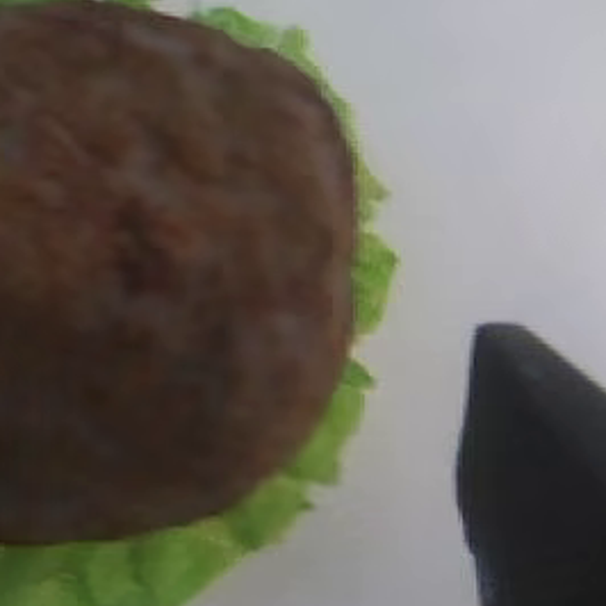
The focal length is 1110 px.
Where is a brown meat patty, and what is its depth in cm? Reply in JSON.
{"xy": [115, 183], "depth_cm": 17.6}
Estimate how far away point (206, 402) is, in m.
0.175
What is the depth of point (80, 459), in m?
0.173
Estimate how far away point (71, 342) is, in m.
0.173
